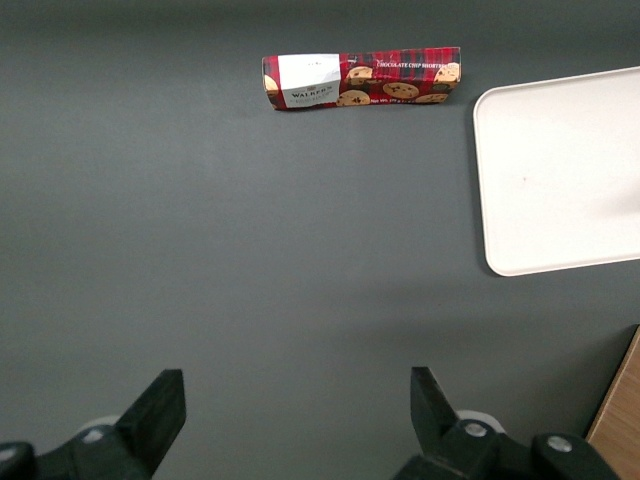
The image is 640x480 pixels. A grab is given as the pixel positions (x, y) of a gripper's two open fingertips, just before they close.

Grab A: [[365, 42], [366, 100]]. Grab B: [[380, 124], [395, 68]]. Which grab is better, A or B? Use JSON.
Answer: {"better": "A", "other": "finger_hits_object"}

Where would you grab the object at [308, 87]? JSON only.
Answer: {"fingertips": [[314, 109], [343, 45]]}

